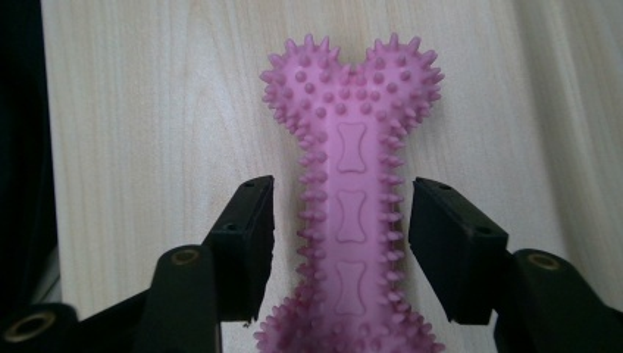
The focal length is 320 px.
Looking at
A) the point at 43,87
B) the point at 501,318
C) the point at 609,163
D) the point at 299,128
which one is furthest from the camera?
the point at 43,87

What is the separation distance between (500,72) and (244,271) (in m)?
0.120

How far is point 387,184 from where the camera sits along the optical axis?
9.7cm

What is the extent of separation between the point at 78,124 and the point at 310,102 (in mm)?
104

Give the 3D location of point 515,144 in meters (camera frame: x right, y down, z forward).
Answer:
(0.078, -0.012, 0.120)

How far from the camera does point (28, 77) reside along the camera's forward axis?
0.212 meters

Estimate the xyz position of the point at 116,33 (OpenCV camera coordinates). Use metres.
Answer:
(-0.083, -0.062, 0.136)

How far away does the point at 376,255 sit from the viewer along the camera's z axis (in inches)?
3.69

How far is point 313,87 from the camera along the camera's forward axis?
3.92 inches

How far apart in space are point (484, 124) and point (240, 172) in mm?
96

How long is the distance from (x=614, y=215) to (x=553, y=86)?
52 millimetres

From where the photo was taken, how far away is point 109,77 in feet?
0.443

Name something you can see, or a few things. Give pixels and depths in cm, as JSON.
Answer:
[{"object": "pink spiked rubber bone", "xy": [351, 191], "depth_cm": 9.6}]

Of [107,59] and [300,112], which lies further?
[107,59]

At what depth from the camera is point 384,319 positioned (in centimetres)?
9.2

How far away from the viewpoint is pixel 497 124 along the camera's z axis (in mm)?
121

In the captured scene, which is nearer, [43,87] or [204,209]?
[204,209]

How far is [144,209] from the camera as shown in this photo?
12.9 cm
